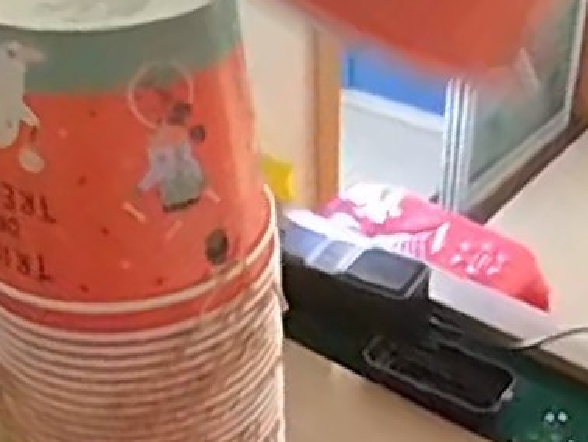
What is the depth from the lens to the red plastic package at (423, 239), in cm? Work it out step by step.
Opposite edges: (331, 199), (550, 291)
Actual span across the view ~ 28.1 cm
Span in the image = sqrt((550 - 331)**2 + (291 - 199)**2) = 238 px
Focal length ~ 990 px
Depth = focal length * actual span / span in the image = 990 * 28.1 / 238 = 116.9 cm
